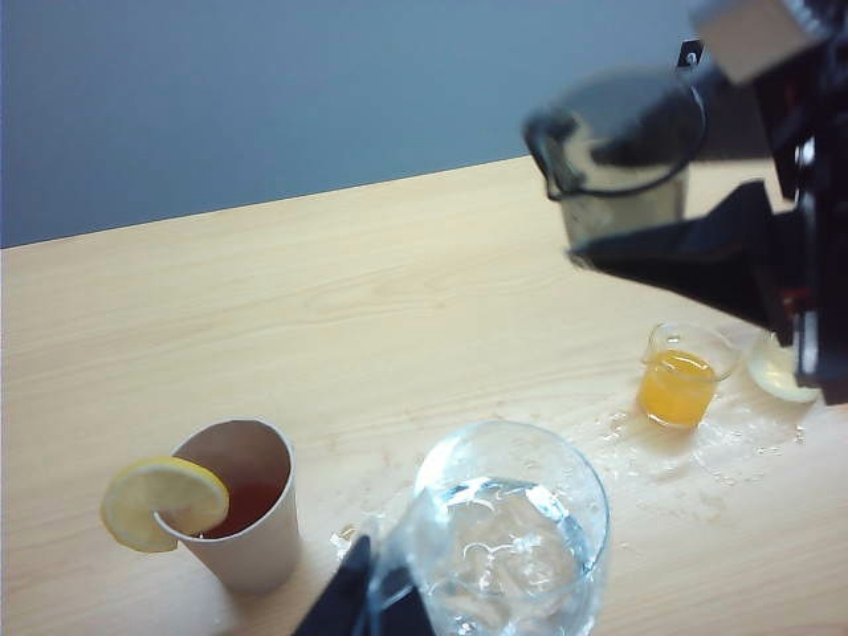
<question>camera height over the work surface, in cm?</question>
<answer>38.0</answer>
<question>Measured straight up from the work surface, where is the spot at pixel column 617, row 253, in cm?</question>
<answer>24.0</answer>
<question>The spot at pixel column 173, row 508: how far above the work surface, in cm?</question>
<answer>8.9</answer>
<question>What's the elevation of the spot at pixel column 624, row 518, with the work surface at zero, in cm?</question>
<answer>0.0</answer>
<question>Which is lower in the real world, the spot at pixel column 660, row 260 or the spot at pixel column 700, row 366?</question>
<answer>spot at pixel column 700, row 366</answer>
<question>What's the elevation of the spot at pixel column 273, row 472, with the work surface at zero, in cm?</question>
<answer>5.7</answer>
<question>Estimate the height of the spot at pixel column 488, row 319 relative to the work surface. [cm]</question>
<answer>0.0</answer>
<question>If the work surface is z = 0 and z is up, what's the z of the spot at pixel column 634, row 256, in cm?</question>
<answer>24.2</answer>
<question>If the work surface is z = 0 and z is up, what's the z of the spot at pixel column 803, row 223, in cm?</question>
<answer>27.4</answer>
